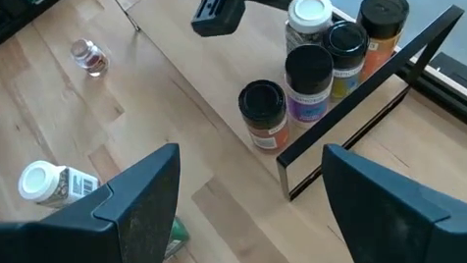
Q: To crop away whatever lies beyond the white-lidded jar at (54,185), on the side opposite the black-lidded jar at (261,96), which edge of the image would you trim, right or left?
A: left
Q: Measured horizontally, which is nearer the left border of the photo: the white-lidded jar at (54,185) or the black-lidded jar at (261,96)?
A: the white-lidded jar
